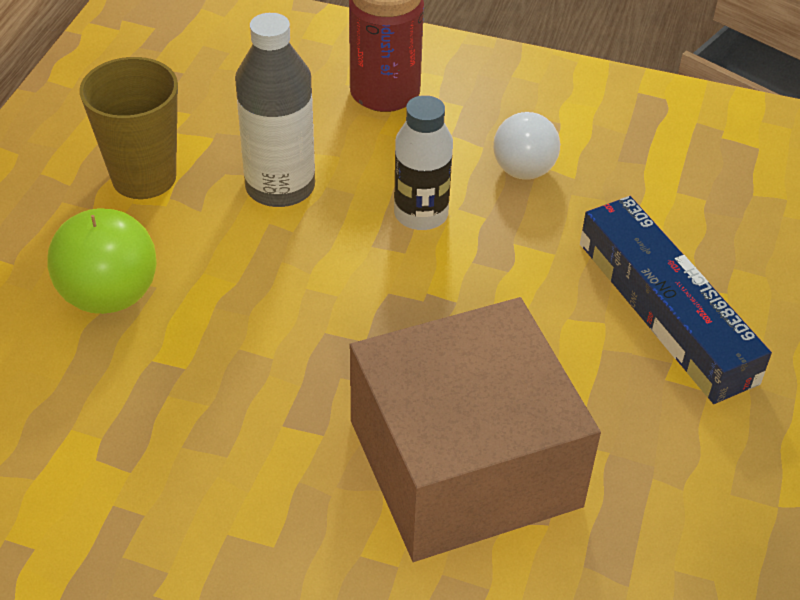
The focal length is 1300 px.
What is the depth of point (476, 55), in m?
1.232
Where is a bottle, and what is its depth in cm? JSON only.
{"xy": [423, 165], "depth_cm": 101.9}
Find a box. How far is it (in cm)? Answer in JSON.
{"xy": [674, 300], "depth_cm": 97.2}
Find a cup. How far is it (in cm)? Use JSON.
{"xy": [138, 137], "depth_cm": 103.0}
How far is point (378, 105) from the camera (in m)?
1.160
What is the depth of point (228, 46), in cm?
123.4
